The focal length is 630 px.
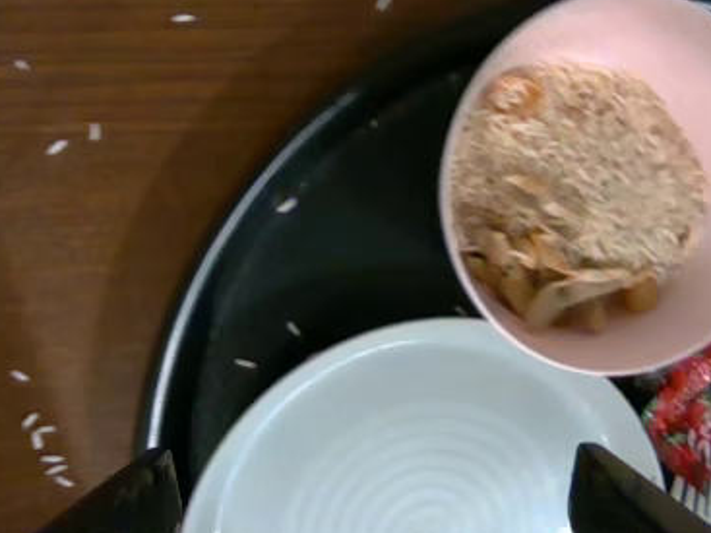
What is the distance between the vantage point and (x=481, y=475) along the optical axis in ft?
0.818

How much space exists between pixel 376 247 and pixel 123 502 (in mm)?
164

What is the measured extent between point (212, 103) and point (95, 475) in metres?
0.142

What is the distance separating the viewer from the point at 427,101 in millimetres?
228

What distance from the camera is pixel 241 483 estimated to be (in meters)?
0.231

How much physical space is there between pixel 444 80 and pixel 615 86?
0.199 feet

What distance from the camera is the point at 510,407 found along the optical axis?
0.246 m

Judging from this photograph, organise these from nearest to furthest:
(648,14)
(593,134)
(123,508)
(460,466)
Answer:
(123,508) < (648,14) < (593,134) < (460,466)

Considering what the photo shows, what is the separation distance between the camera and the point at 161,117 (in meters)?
0.222

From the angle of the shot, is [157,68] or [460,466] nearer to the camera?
[157,68]

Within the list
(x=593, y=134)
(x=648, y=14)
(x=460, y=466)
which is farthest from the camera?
(x=460, y=466)

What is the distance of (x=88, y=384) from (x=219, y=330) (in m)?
0.051

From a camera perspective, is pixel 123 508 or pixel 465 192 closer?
pixel 123 508

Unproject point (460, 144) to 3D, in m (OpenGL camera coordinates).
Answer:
(0.036, 0.042, -0.216)

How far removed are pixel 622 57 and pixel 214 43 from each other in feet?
0.467

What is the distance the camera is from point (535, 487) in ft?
0.831

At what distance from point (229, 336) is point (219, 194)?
0.051 metres

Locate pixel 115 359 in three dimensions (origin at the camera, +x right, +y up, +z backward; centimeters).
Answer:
(-8.7, -3.3, -23.0)

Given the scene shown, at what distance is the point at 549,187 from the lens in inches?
8.44

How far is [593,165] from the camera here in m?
0.215

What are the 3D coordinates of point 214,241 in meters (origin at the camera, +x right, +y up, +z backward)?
(-0.048, 0.009, -0.214)

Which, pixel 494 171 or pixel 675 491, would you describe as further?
pixel 675 491

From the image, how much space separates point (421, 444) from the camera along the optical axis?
0.799 ft
